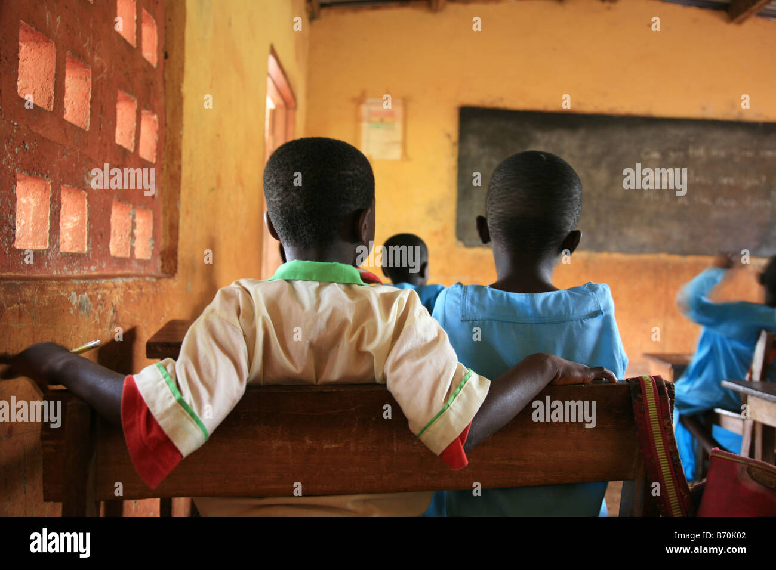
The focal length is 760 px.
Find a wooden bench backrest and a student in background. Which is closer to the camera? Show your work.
Wooden bench backrest: pixel (349, 448), depth ≈ 93.7 cm
Student in background: pixel (529, 312), depth ≈ 118.9 cm
Depths: 93.7 < 118.9
Answer: wooden bench backrest
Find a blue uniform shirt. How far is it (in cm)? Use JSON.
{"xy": [515, 339], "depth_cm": 118.3}
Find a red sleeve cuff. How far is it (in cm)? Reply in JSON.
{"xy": [146, 437], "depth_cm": 86.6}
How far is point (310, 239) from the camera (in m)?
1.088
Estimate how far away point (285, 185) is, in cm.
109.5
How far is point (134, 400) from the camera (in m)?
0.865
